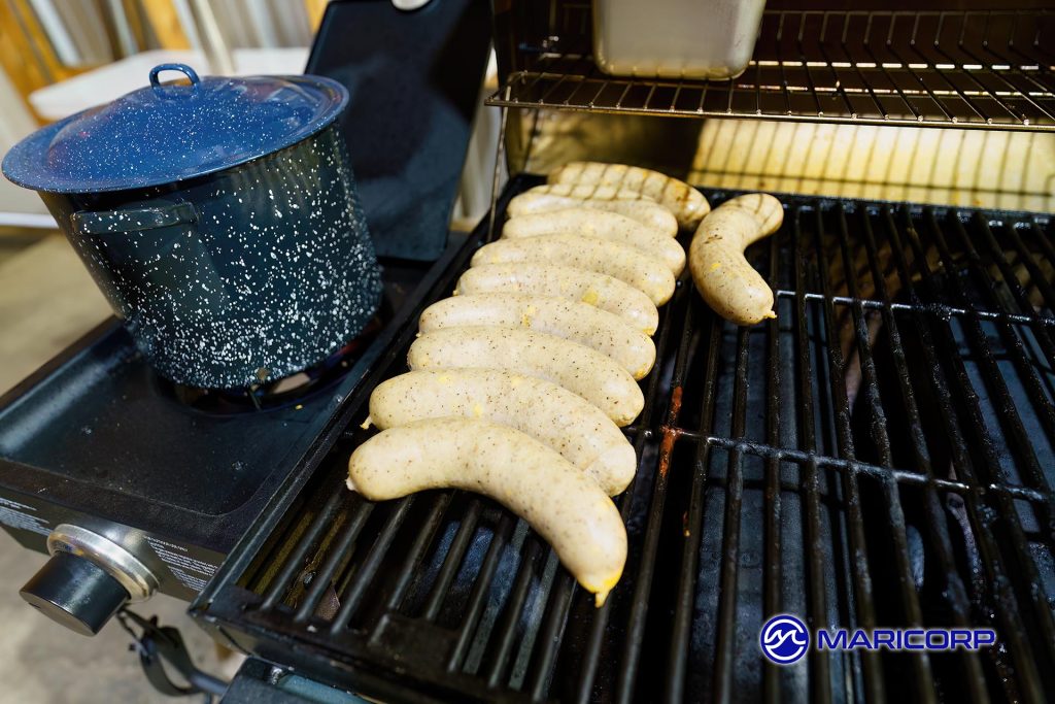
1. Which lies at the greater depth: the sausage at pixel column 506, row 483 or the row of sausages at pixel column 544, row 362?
Farther: the row of sausages
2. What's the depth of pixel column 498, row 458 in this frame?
14.1 inches from the camera.
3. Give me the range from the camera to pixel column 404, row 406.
Around 15.6 inches.
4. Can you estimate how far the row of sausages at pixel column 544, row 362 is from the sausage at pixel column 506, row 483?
approx 3.6 inches
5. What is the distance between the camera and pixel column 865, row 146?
Maybe 23.1 inches.
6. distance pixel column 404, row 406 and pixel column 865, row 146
That's roughly 18.5 inches.
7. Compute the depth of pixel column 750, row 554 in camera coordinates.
Depth: 14.8 inches.
